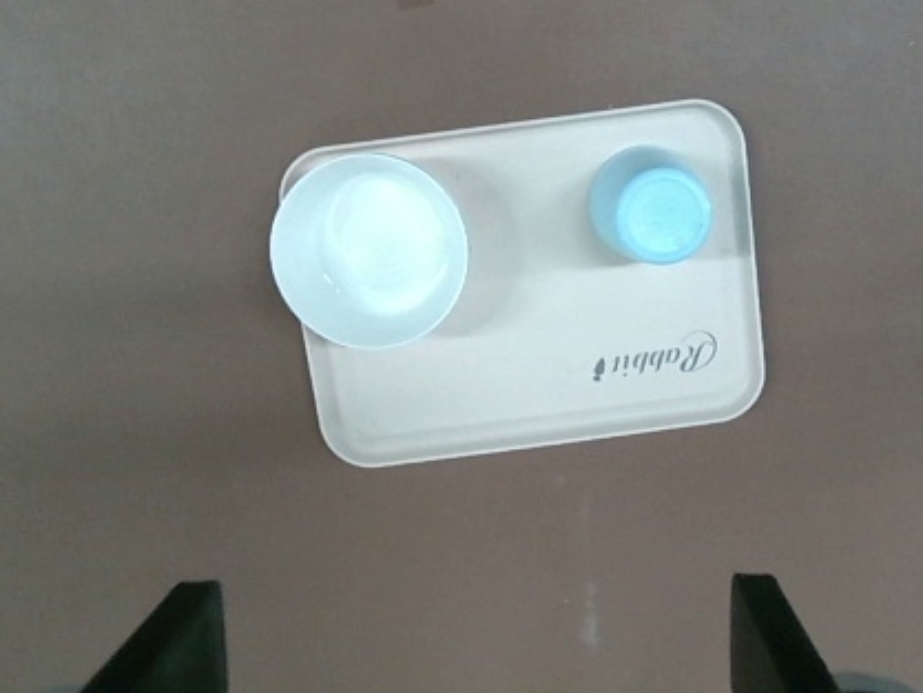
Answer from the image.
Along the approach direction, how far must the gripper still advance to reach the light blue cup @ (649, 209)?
12.8 in
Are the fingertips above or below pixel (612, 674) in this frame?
above
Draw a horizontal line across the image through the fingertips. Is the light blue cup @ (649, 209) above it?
yes
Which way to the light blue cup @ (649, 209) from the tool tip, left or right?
right
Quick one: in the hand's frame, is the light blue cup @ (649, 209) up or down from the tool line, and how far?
up 2.7 in
